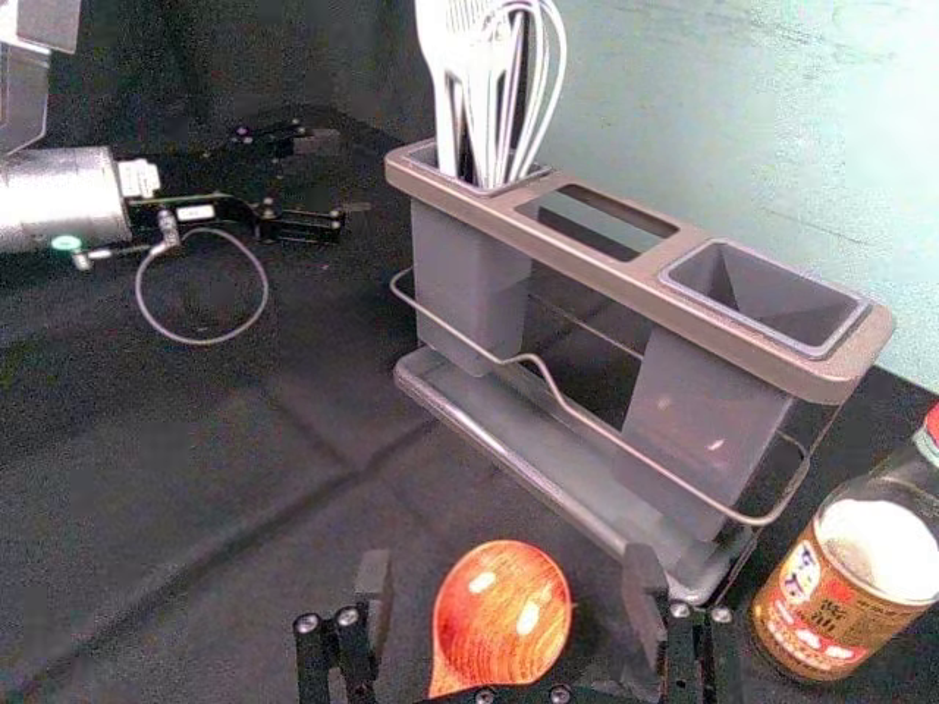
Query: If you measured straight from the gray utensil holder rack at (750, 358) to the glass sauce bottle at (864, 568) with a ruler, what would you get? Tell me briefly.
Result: Around 9.2 centimetres.
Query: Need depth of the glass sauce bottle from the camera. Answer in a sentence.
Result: That's 21.1 centimetres.
